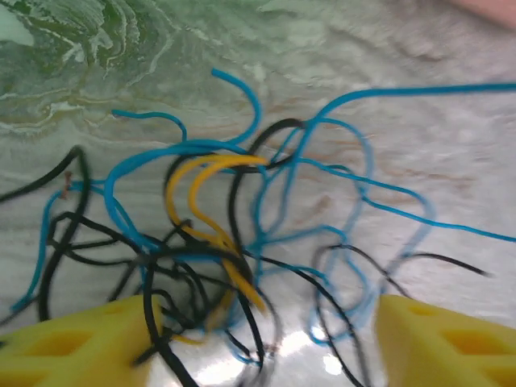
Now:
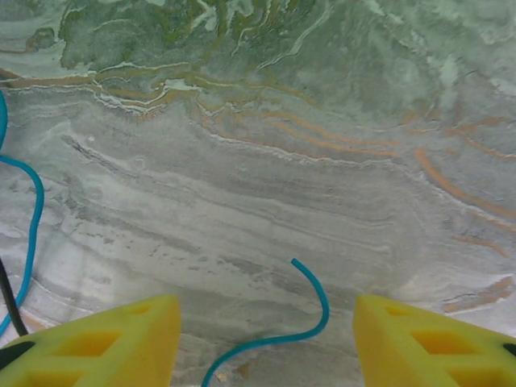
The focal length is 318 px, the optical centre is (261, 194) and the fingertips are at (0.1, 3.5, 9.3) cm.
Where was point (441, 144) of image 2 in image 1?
[266, 119]
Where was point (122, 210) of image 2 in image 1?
[35, 215]
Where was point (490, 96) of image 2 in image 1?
[287, 85]
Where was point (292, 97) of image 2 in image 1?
[158, 104]
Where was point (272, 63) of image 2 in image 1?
[137, 81]
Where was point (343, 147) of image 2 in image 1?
[204, 132]
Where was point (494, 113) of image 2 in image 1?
[292, 95]
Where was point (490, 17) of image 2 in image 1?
[274, 36]
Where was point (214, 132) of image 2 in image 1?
[103, 138]
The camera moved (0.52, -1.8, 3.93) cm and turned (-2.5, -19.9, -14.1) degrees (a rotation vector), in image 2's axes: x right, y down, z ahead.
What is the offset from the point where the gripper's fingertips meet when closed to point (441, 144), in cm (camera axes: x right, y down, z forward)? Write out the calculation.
In image 1: (266, 119)
Lens distortion: small, but the point shifts too little to triangulate reliably
Depth by eye ≈ 9.9 cm
Right of the camera = (x − centre x) × depth / focal length = (441 − 261) × 9.9 / 318 = 5.6 cm
Down from the camera = (y − centre y) × depth / focal length = (144 − 194) × 9.9 / 318 = -1.6 cm
From the fingertips = (right, down, depth) − fingertips = (5.6, -1.6, 9.9) − (0.1, 3.5, 9.3) = (5.5, -5.1, 0.6) cm
Between the fingers? no
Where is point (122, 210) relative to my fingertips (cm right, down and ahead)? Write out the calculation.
In image 1: (35, 215)
Lens distortion: small
With the camera's turn undone = (35, 215) rotated by (2.5, 19.9, 14.1) degrees = (175, 164)
Parallax in x = 175 − 122 = 53 px
Pixels from centre = 175 − 261 = -86 px
Depth = (focal length × move right − pixels from centre × move ahead) / parallax = (318 × 0.52 − (-86) × 3.93) / 53 = (165.36 − (-337.98)) / 53 = 503.34 / 53 = 9.5 cm
Right of the camera = (x − centre x) × depth / focal length = (122 − 261) × 9.5 / 318 = -4.2 cm
Down from the camera = (y − centre y) × depth / focal length = (210 − 194) × 9.5 / 318 = 0.5 cm
From the fingertips = (right, down, depth) − fingertips = (-4.2, 0.5, 9.5) − (0.1, 3.5, 9.3) = (-4.3, -3.0, 0.2) cm
Between the fingers? no
